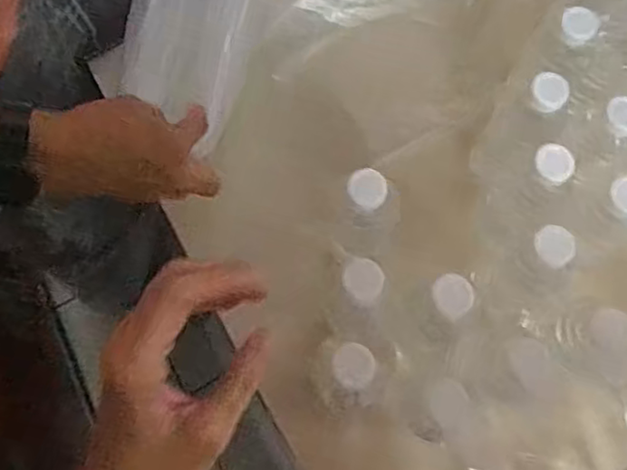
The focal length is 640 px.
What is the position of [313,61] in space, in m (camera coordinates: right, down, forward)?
(0.001, -0.183, 0.651)

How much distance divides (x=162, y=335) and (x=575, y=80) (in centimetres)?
38.2

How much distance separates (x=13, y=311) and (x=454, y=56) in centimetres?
73.0

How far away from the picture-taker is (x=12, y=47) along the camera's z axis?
0.560 meters

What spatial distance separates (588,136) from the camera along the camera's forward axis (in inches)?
19.26

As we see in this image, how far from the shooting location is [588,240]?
1.631 feet

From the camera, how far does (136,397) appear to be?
29.8cm

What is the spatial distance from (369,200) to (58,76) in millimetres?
367

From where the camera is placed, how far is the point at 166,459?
0.302m

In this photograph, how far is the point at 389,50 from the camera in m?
0.653

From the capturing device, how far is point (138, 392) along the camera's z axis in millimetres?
298

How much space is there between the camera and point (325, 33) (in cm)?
65.7

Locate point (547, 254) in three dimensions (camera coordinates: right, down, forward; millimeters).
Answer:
(157, 12, 424)

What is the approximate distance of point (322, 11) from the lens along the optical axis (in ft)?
2.136

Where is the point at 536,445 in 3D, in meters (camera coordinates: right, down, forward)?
(0.191, 0.176, 0.555)
